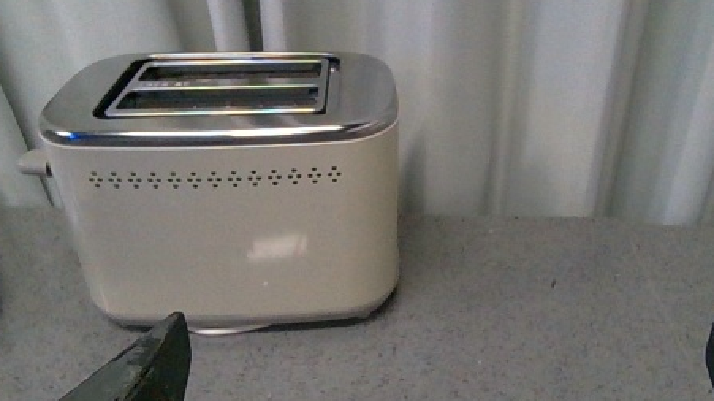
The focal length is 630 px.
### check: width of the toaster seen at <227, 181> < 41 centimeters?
Yes.

